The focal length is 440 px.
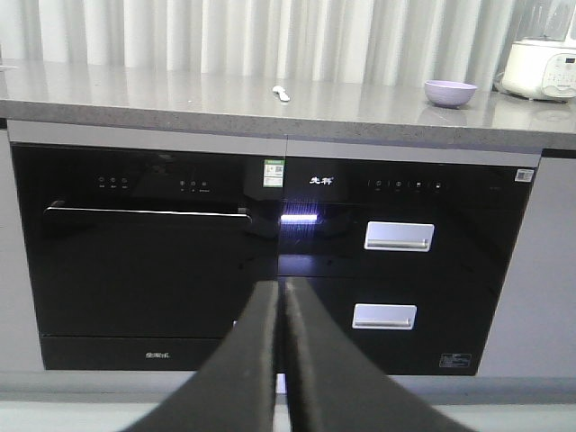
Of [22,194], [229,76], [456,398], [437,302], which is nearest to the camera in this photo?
[22,194]

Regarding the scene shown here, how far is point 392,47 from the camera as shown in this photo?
4.970ft

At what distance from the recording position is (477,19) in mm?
1490

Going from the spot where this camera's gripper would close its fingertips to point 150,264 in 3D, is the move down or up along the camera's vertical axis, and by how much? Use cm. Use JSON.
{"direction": "down", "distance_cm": 12.9}

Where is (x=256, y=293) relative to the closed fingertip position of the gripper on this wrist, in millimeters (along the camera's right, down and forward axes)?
(-5, -6, -11)

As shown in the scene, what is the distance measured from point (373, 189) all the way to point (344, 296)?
0.979 ft

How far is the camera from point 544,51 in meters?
1.35

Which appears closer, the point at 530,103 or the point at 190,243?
the point at 190,243

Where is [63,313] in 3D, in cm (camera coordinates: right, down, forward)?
(-52.1, 28.4, 109.7)

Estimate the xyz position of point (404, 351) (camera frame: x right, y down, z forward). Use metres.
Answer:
(0.347, 0.421, 1.226)

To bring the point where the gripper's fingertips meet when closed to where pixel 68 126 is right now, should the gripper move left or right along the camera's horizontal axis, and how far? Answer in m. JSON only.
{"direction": "left", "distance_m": 0.434}

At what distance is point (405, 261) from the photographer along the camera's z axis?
111.4cm

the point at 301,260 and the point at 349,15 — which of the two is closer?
the point at 301,260

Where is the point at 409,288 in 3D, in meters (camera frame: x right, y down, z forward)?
(0.336, 0.234, 1.145)

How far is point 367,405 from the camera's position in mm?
64

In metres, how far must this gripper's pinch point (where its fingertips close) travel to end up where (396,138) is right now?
0.91

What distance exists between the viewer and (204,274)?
108.9 centimetres

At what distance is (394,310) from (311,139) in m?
0.52

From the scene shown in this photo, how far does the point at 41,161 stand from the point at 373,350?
0.94 m

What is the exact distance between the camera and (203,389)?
7.1 centimetres

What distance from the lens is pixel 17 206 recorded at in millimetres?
986

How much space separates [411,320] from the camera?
1.19 m

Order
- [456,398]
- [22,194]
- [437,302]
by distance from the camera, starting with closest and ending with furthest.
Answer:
[22,194], [437,302], [456,398]

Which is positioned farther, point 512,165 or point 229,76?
point 229,76

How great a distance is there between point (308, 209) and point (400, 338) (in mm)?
466

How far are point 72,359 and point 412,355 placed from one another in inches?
35.45

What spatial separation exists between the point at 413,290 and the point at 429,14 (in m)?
0.93
